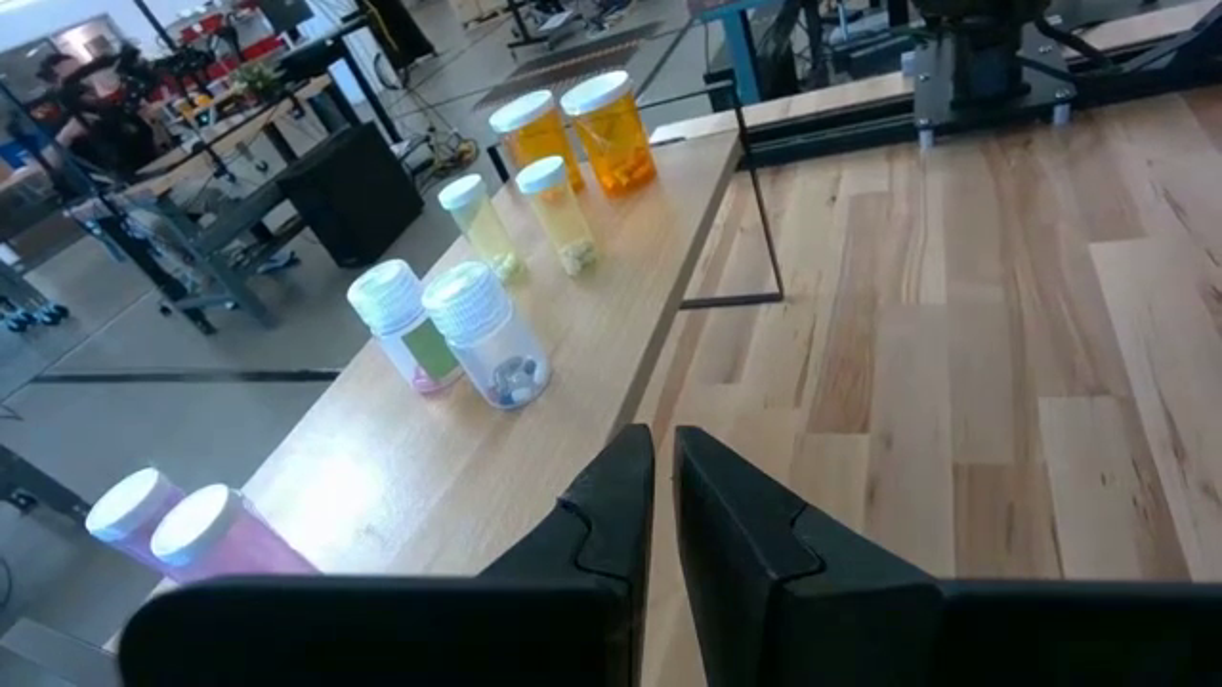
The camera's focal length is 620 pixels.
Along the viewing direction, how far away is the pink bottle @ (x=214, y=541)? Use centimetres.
about 19 centimetres
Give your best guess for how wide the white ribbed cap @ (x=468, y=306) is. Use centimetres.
about 3 centimetres
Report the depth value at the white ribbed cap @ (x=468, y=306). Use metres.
about 0.25 metres
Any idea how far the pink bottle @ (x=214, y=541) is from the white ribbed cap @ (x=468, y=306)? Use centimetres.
about 12 centimetres
